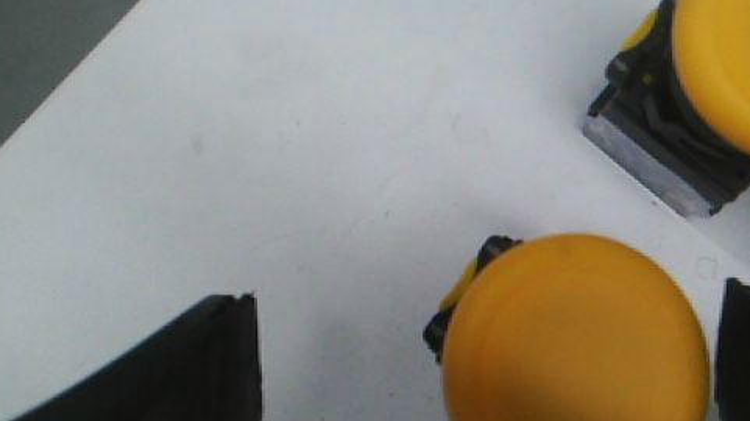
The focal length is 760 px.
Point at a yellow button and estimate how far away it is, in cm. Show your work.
Location: (574, 364)
Edges: (443, 374), (708, 374)
Apparent span = 708 - 443 = 265 px
Actual span ~ 3.8 cm
Distance from the camera = focal length * actual span / apparent span = 760 * 3.8 / 265 = 10.9 cm
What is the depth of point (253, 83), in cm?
19.0
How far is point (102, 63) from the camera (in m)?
0.189
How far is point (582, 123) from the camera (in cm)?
19.2
